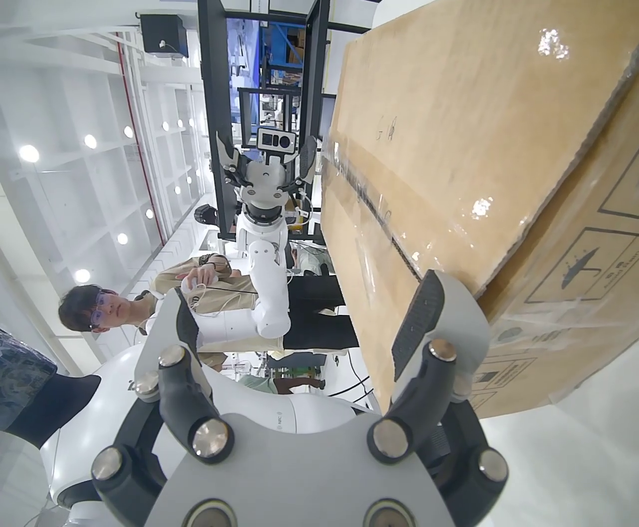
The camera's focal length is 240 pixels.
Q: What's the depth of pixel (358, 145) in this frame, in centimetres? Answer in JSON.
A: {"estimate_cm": 20.4}
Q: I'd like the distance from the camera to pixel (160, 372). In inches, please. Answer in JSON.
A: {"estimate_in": 2.9}
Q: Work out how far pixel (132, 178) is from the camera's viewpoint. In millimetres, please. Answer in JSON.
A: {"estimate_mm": 4253}
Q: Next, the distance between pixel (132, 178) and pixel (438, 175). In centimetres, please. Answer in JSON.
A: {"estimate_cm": 557.6}
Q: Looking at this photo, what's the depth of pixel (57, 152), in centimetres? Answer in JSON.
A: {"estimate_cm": 287.8}
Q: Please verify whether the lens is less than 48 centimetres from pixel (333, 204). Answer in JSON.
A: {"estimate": true}
